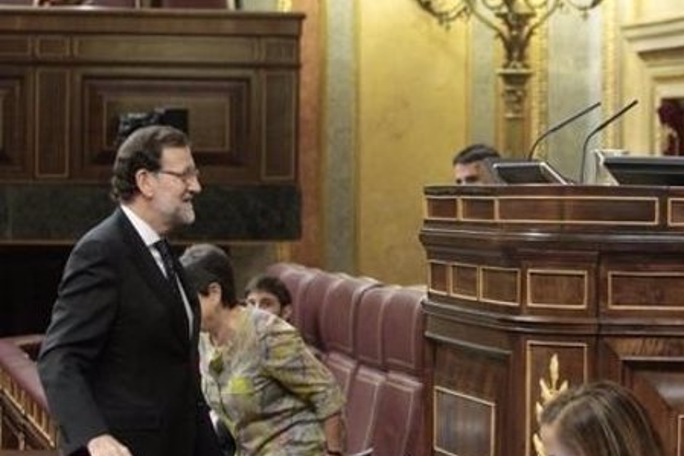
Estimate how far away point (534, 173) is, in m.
4.988
